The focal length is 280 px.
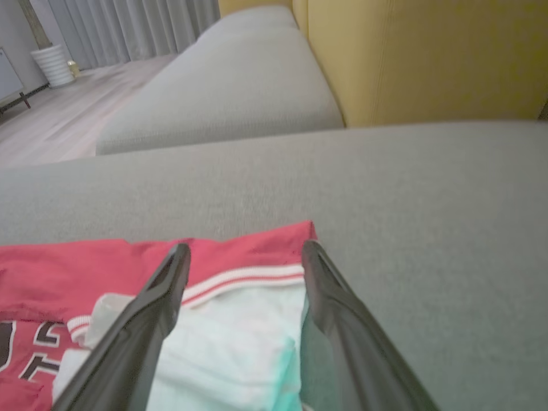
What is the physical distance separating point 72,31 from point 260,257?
4502 millimetres

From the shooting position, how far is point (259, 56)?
88.0cm

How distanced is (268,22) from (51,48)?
2.603 m

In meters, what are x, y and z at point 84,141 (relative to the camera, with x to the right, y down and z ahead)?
(-1.087, -0.370, 1.519)

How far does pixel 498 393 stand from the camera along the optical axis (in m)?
0.147

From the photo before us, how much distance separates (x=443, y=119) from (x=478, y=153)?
0.217 meters

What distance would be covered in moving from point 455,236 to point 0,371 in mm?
349

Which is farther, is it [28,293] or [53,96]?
[53,96]

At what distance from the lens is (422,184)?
285 mm

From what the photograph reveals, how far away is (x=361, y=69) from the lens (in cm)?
53.1

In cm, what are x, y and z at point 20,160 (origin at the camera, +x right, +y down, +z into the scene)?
(-142.5, -26.1, 142.4)

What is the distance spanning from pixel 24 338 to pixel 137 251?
3.87 inches

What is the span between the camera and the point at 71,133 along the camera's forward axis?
5.419ft

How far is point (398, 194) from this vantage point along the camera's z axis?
0.273m

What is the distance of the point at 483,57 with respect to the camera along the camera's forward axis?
1.500 feet

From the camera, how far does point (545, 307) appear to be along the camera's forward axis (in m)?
0.181

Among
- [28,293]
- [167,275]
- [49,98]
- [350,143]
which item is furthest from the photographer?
[49,98]

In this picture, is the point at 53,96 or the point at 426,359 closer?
the point at 426,359

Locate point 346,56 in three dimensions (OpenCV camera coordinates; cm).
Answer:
(14.3, -29.7, 60.0)

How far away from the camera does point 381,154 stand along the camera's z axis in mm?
338

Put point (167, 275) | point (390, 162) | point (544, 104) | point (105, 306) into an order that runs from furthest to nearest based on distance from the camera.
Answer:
point (544, 104) > point (390, 162) > point (105, 306) > point (167, 275)

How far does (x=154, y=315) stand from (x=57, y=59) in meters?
3.865

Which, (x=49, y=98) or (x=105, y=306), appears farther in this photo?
(x=49, y=98)
